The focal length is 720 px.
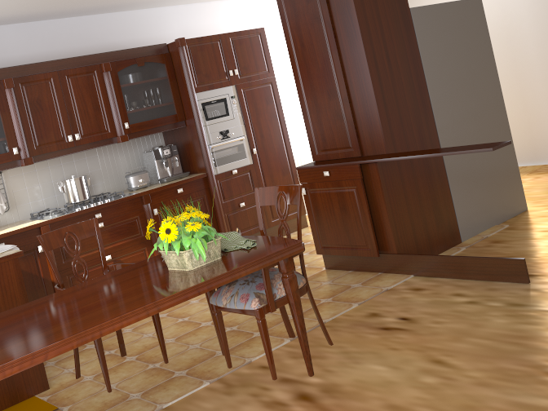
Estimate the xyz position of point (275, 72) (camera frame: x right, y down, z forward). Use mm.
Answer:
(14, -1452, 7763)

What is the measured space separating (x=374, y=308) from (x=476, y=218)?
1520 mm

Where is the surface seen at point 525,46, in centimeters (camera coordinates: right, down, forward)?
(265, -167, 750)

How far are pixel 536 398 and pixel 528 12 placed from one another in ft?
18.0

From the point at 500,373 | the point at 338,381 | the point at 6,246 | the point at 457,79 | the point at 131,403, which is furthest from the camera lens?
the point at 457,79

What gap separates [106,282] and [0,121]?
2936 mm

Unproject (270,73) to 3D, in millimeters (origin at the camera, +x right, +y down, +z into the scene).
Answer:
(-35, -1289, 6976)

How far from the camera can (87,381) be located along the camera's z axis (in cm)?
426

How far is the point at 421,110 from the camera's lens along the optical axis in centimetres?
513

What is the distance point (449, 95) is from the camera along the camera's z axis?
5342 mm

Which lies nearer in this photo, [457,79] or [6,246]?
[6,246]

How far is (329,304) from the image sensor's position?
15.2ft

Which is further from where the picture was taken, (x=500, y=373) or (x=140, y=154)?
(x=140, y=154)

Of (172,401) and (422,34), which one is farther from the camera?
(422,34)

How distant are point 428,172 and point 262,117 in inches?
87.2

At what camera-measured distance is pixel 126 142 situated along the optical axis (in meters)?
6.63

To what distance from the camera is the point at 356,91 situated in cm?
494

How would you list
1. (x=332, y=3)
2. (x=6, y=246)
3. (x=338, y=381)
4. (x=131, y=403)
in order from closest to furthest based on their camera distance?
(x=338, y=381), (x=131, y=403), (x=6, y=246), (x=332, y=3)

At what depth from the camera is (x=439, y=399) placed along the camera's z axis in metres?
3.08

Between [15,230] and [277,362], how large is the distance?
2501 mm

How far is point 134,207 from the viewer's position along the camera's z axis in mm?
6027

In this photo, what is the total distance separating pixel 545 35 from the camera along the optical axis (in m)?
7.30

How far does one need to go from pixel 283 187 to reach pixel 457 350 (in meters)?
1.13
